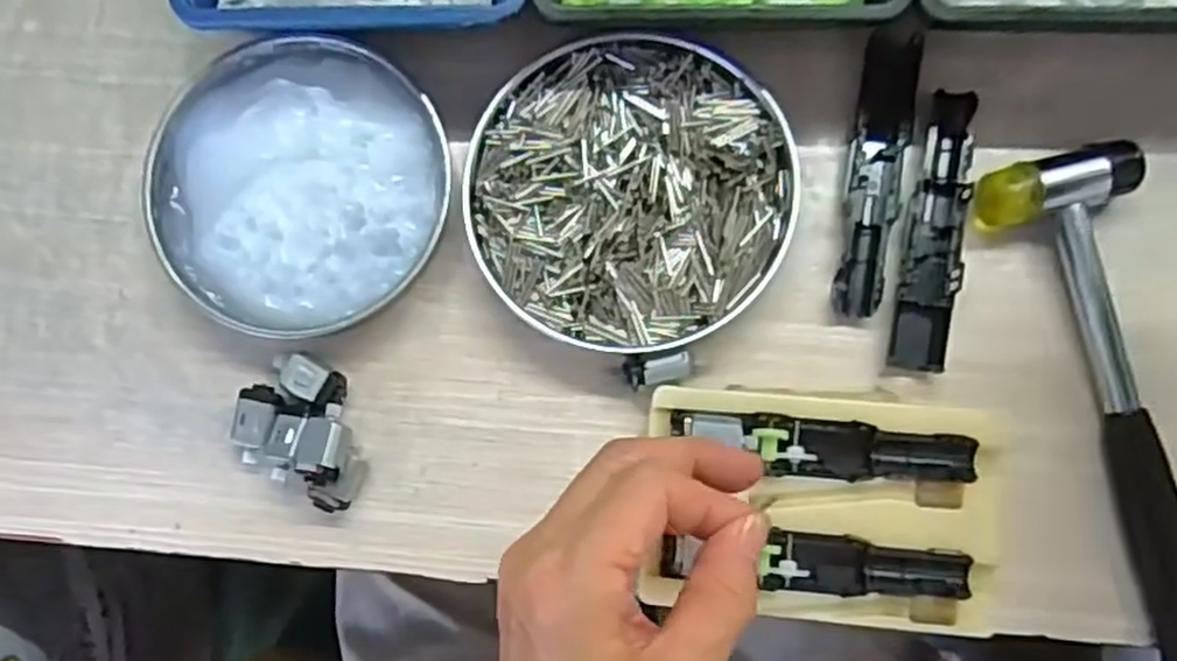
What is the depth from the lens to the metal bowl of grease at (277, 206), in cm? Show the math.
Edge pixels: (141, 191), (451, 191)
Real size across the view ≈ 13.8 cm
Size in the image = 451 - 141 = 310 px
Focal length ≈ 840 px
Depth = focal length * real size / size in the image = 840 * 13.8 / 310 = 37.4 cm
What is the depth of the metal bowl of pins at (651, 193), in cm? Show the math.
Edge pixels: (463, 193), (797, 193)
Real size across the view ≈ 14.4 cm
Size in the image = 797 - 463 = 334 px
Depth = focal length * real size / size in the image = 840 * 14.4 / 334 = 36.2 cm
